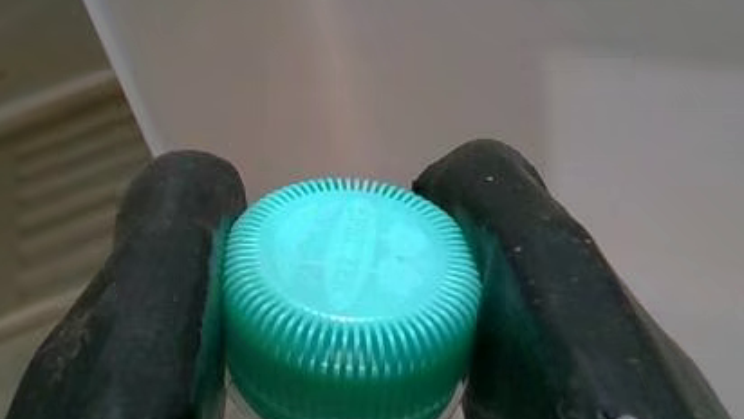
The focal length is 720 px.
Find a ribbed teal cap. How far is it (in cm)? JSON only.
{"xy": [351, 275], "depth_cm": 7.5}
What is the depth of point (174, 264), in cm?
6.8
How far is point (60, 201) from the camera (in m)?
0.620
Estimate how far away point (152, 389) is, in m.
0.057
